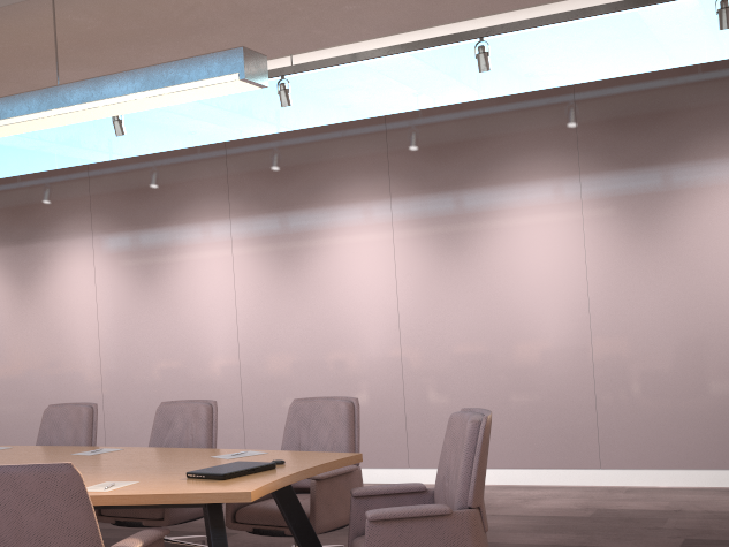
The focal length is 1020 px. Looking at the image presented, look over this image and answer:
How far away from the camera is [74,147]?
10250mm

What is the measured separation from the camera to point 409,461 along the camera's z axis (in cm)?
834

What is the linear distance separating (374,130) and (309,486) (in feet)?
12.5

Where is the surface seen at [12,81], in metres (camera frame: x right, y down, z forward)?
(-2.33, -1.27, 6.72)

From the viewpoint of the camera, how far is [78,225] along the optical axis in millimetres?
9803

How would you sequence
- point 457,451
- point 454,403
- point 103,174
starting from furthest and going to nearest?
point 103,174, point 454,403, point 457,451

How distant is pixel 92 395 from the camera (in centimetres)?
971

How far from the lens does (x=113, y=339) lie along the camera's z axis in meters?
9.61

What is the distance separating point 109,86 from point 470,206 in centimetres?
413

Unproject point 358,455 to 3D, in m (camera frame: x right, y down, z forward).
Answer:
(-0.03, 0.84, 4.67)

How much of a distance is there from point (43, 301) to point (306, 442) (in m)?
5.31

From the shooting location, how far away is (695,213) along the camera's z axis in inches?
294

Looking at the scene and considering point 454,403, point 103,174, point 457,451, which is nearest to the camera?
point 457,451

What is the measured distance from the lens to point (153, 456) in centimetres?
507

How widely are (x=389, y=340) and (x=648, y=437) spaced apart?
2.18 meters

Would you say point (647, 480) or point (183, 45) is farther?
point (647, 480)

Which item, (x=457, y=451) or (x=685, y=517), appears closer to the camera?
(x=457, y=451)

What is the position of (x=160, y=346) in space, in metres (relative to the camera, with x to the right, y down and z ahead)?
(-1.89, 0.67, 9.39)

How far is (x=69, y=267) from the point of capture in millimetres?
9841

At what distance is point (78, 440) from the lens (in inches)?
250

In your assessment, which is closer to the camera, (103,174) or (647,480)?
(647,480)

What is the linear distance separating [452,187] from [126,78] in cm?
411

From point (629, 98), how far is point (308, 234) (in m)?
2.84
